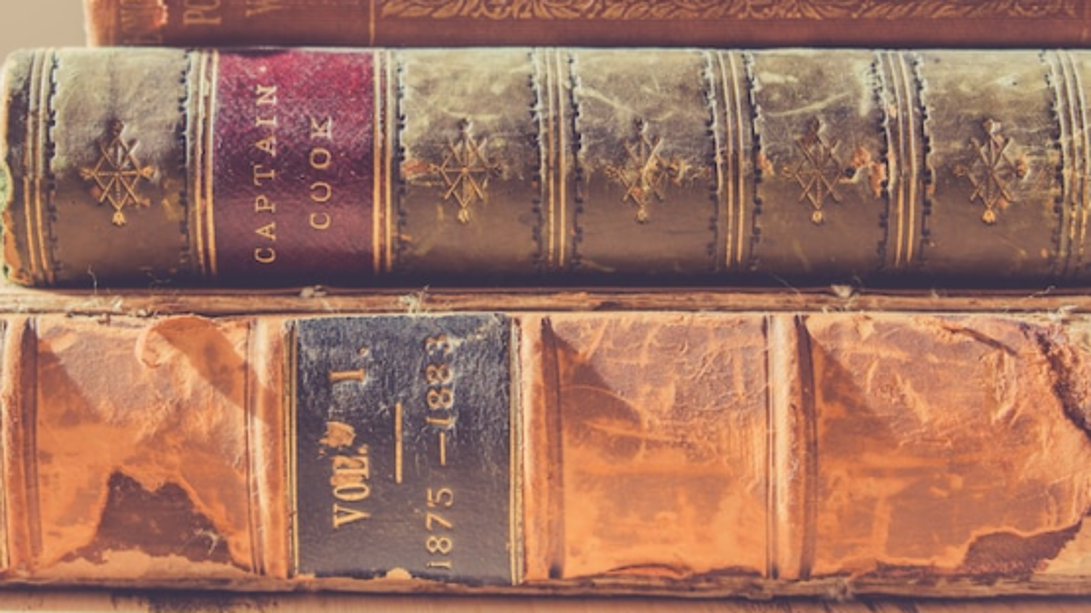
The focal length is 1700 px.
Query: Find the real distance, not the image one, between the bottom tan leather book at pixel [310, 426] and the point at [483, 111]. A rough figure will do.
Result: approximately 0.05 metres
Query: Find the real distance, not the image one, between the point at [995, 381] and the spine label at pixel [404, 448]. A rough figure will do.
Result: approximately 0.08 metres
Query: Find the real distance, not the image one, between the point at [743, 332] and the point at [477, 517]. A rough figure will do.
Result: approximately 0.04 metres
Query: Could you estimate how far the bottom tan leather book at pixel [310, 426] is from the camera? A rough figure will do.
Result: approximately 0.23 metres
Query: If I'm looking through this camera, how far away is the point at [477, 517]? A rough figure will do.
Result: approximately 0.23 metres
Query: What depth does the camera see the spine label at pixel [404, 448] at? A rough figure will do.
Result: approximately 0.23 metres
Query: Is it more than 0.15 metres from the camera to the point at [483, 111]? Return a boolean.
Result: true
Query: Report the depth value at the point at [995, 381]. A rough figure will do.
Result: approximately 0.23 metres
